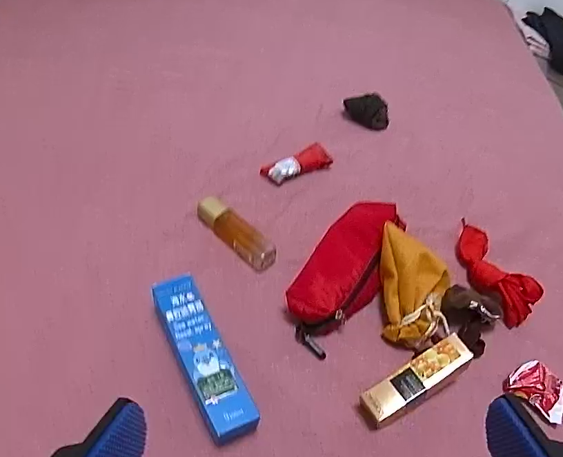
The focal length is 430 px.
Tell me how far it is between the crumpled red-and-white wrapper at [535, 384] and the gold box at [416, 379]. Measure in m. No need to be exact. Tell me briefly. Estimated: 0.17m.
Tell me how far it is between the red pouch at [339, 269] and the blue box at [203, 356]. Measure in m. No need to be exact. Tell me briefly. Estimated: 0.18m.
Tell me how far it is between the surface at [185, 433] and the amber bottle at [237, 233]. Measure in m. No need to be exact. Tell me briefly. Estimated: 0.24m.
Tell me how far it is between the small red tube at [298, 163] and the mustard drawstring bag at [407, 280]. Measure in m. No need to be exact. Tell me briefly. Estimated: 0.24m.
